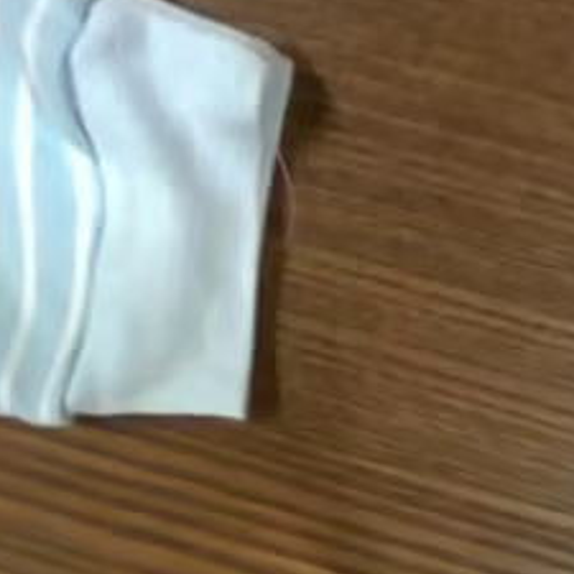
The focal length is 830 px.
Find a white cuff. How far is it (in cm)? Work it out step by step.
Pixel: (182, 85)
Edge pixels: (174, 411), (182, 10)
Apparent size = sqrt((182 - 174)^2 + (411 - 10)^2) = 401 px
True size ≈ 7.2 cm
Depth = focal length * true size / apparent size = 830 * 7.2 / 401 = 14.9 cm
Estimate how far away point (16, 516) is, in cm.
17.4
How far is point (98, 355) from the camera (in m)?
0.159
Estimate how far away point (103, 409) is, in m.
0.162
